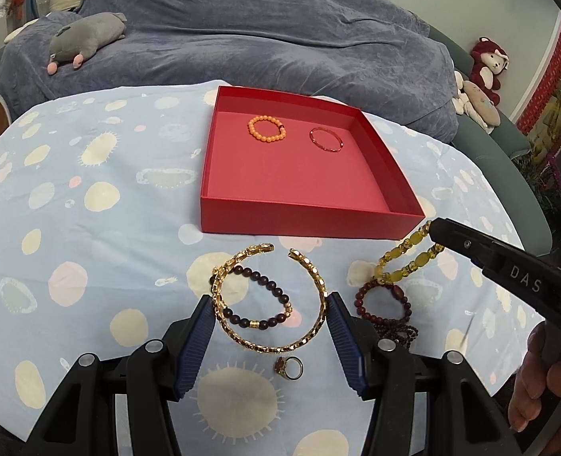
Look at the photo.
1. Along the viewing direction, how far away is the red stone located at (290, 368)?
17.4 cm
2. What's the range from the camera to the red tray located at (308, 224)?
23.2 cm
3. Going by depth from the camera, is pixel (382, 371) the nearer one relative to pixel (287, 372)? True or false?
true
